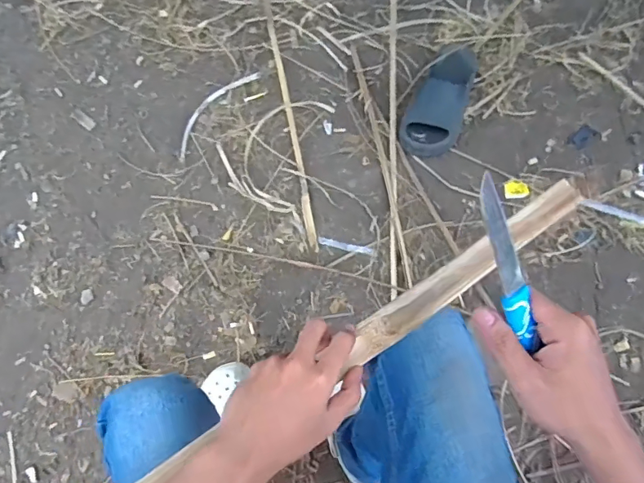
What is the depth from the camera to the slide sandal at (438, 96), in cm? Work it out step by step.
Opposite edges: (468, 48), (415, 156)
Real size across the view ≈ 26.2 cm
Size in pixels = sqrt((468 - 415)^2 + (156 - 48)^2) = 120 px
Focal length ≈ 460 px
Distance = focal length * real size / size in pixels = 460 * 26.2 / 120 = 100.4 cm
